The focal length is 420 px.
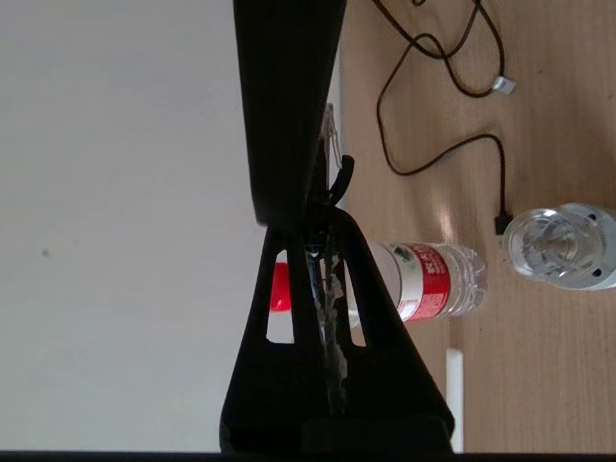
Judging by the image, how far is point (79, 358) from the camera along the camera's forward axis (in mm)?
373

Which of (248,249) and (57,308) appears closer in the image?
(57,308)

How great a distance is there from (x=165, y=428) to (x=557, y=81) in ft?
1.545

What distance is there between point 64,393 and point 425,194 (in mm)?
399

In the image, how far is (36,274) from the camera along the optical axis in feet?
1.177

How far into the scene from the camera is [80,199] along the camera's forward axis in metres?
0.383

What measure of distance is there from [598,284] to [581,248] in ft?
0.083

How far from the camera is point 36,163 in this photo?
365 mm

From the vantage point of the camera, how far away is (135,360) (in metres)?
0.400

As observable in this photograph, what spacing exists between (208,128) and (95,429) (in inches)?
12.87

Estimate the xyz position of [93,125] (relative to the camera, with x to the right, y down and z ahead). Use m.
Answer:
(-0.211, -0.104, 0.394)

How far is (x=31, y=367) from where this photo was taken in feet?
1.152

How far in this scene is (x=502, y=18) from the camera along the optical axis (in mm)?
377

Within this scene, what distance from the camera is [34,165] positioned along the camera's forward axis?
364mm

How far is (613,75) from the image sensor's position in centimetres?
31.0

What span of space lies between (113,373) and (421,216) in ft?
1.135

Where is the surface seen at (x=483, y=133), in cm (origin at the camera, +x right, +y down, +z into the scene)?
(15.7, -8.8, 38.8)

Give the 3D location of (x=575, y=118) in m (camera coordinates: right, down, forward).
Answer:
(0.199, -0.084, 0.328)

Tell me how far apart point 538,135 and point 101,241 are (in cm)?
39.8
